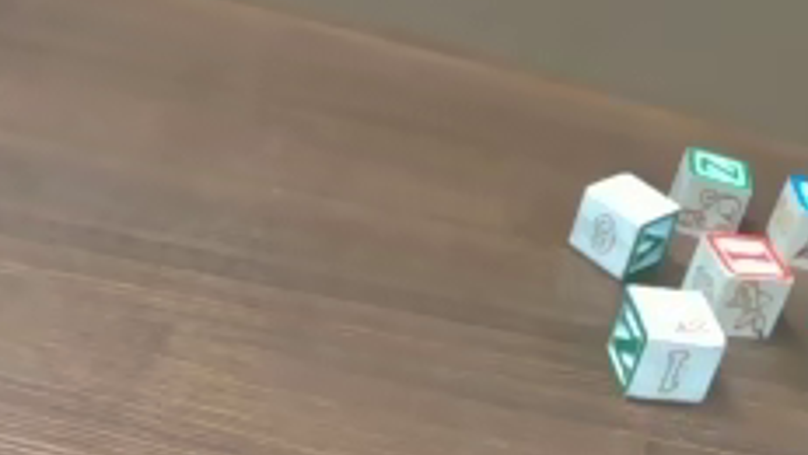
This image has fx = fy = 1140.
Query: Would rotating the camera to the right push the cat cube @ (662, 348) further from the centre of view?
Result: no
Query: Panning which way, right or left, would bring the cat cube @ (662, 348) through the centre of the view before it exits?
Result: right
